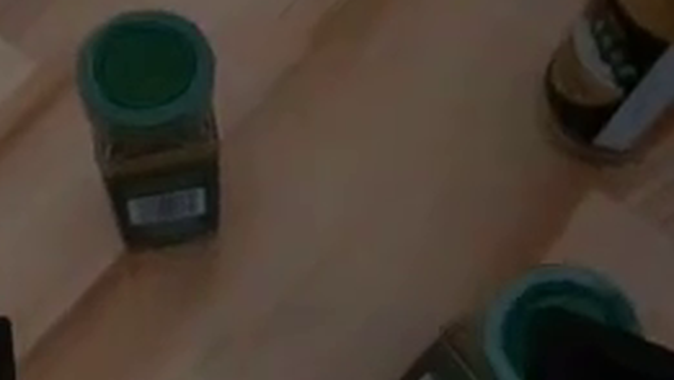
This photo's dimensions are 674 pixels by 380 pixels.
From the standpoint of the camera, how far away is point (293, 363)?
339mm

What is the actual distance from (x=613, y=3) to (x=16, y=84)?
255 mm

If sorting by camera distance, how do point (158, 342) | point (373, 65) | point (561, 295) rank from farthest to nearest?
point (373, 65) > point (158, 342) > point (561, 295)

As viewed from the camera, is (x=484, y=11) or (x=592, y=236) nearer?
(x=592, y=236)

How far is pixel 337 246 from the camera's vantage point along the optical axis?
0.36m

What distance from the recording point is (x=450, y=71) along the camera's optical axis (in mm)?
406

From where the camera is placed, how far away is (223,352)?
0.34 metres

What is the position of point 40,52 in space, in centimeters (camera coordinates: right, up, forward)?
(-14.2, 6.6, 38.5)

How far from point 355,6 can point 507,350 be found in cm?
22.5

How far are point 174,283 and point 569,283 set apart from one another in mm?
165

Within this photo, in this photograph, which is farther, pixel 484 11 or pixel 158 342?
pixel 484 11

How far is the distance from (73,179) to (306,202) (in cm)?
10.4

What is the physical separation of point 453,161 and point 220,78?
112 millimetres

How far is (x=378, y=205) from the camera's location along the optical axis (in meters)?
0.37

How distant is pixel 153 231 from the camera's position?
0.33m

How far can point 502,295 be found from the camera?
24.7 centimetres

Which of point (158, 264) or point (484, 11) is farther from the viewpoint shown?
point (484, 11)

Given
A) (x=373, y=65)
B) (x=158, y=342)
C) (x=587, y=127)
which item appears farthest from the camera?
(x=373, y=65)

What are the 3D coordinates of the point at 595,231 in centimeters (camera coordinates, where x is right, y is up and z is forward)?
(10.8, -1.8, 38.0)

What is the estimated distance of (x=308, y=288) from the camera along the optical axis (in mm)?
353

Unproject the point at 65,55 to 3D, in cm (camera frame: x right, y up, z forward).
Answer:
(-13.0, 6.4, 38.6)

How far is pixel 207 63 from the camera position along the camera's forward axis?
0.27 metres

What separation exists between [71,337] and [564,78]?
0.23m
